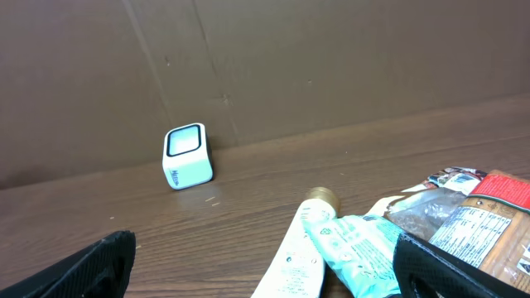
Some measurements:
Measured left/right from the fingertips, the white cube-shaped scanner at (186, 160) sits 0.148 m left.
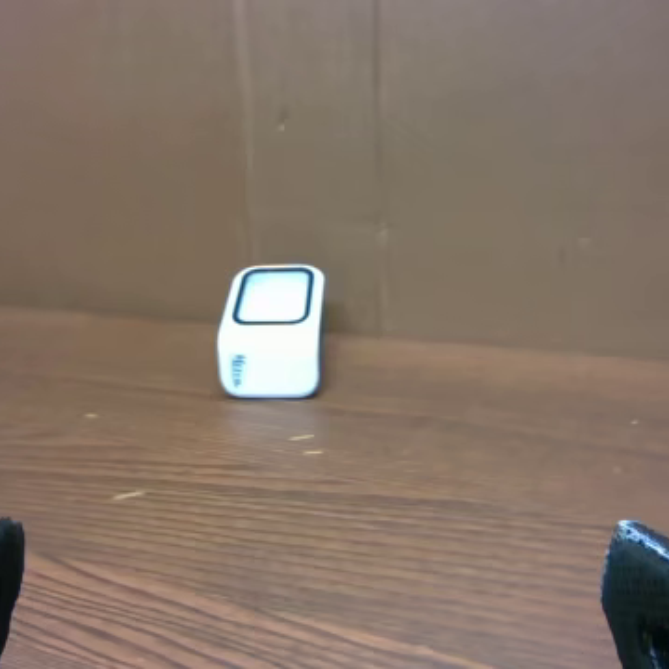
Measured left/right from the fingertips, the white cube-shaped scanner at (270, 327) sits 0.037 m left.
